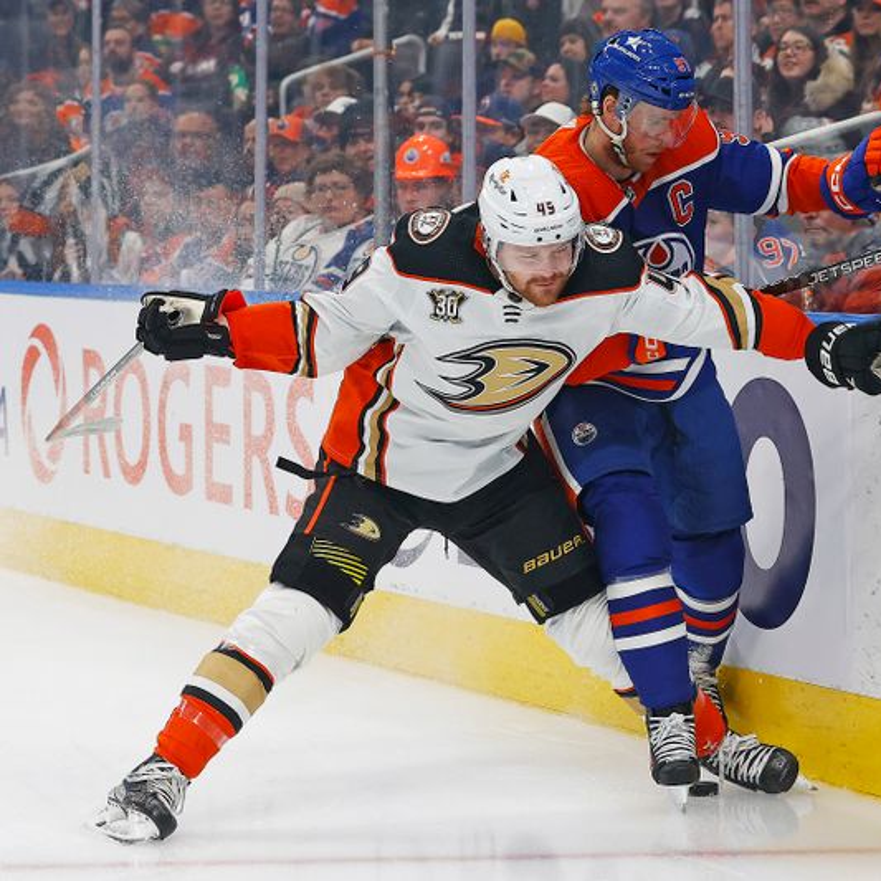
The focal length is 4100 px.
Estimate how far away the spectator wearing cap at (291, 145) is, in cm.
1161.7
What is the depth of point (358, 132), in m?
11.070
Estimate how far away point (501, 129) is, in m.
10.266
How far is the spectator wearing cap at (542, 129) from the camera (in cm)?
1007.8
